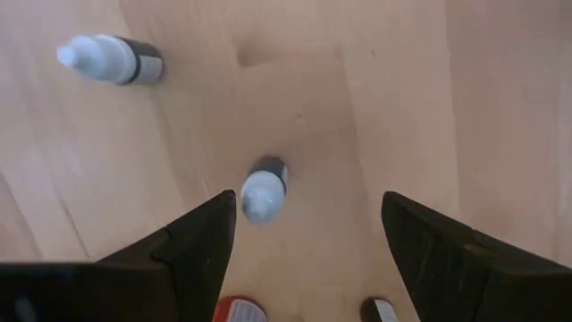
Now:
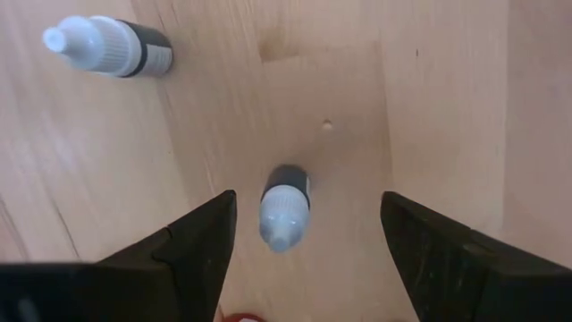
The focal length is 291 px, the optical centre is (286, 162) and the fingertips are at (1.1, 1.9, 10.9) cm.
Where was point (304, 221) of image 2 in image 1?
[279, 199]
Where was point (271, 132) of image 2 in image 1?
[251, 128]
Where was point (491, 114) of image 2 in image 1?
[439, 106]
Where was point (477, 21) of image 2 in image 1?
[421, 25]
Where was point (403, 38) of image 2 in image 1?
[360, 42]
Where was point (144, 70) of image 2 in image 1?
[139, 78]
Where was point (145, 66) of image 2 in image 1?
[139, 75]
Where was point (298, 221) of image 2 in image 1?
[274, 199]
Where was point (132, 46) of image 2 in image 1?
[128, 58]
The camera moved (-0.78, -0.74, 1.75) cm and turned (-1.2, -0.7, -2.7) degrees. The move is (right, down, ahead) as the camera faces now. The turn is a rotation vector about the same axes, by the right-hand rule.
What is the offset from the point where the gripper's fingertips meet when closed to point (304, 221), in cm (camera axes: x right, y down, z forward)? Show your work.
Same point in image 1: (279, 199)
Lens distortion: small
Without the rotation = (279, 199) rotated by (1.2, 0.7, 2.7) degrees = (281, 193)
Parallax in y = 193 - 221 = -28 px
Pixels from centre = 193 - 162 = 31 px
Depth = (focal length · move down - pixels from centre · move ahead) / parallax = (291 · (-0.74) - 31 · 1.75) / (-28) = (-215.34 - 54.25) / (-28) = -269.59 / (-28) = 9.6 cm
Right of the camera = (x - centre x) · depth / focal length = (304 - 286) · 9.6 / 291 = 0.6 cm
Down from the camera = (y - centre y) · depth / focal length = (221 - 162) · 9.6 / 291 = 1.9 cm
From the fingertips = (right, down, depth) - fingertips = (0.6, 1.9, 9.6) - (1.1, 1.9, 10.9) = (-0.5, 0.0, -1.3) cm
If I closed now, would that point be between the fingertips? yes
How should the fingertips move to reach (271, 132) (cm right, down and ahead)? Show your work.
Same point in image 1: (251, 128)
Lens distortion: small
Without the rotation = (251, 128) rotated by (1.2, 0.7, 2.7) degrees = (256, 120)
Parallax in x = 256 - 271 = -15 px
Pixels from centre = 256 - 286 = -30 px
Depth = (focal length · move right - pixels from centre · move ahead) / parallax = (291 · (-0.78) - (-30) · 1.75) / (-15) = (-226.98 - (-52.5)) / (-15) = -174.48 / (-15) = 11.6 cm
Right of the camera = (x - centre x) · depth / focal length = (271 - 286) · 11.6 / 291 = -0.6 cm
Down from the camera = (y - centre y) · depth / focal length = (132 - 162) · 11.6 / 291 = -1.2 cm
From the fingertips = (right, down, depth) - fingertips = (-0.6, -1.2, 11.6) - (1.1, 1.9, 10.9) = (-1.7, -3.1, 0.7) cm
If I closed now, would that point be between the fingertips? no
